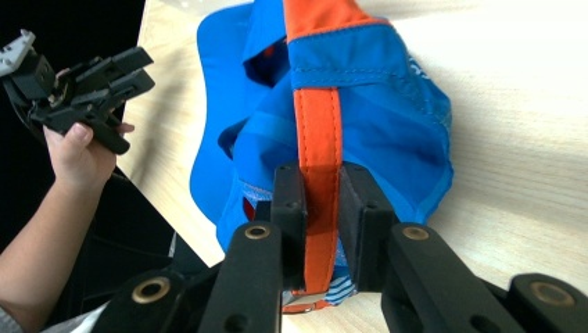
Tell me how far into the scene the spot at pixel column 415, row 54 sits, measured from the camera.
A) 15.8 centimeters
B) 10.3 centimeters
A)

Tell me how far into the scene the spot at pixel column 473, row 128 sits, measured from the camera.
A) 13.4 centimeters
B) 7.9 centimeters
A)

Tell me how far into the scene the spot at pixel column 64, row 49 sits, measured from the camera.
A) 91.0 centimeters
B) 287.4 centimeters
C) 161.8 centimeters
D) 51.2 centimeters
A)

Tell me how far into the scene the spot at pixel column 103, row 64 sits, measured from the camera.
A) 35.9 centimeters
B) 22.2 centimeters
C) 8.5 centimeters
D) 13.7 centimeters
A)

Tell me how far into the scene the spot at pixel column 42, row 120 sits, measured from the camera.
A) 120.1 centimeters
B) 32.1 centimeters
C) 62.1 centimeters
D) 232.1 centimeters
B)

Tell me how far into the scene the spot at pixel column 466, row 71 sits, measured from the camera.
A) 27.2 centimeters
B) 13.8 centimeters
B)

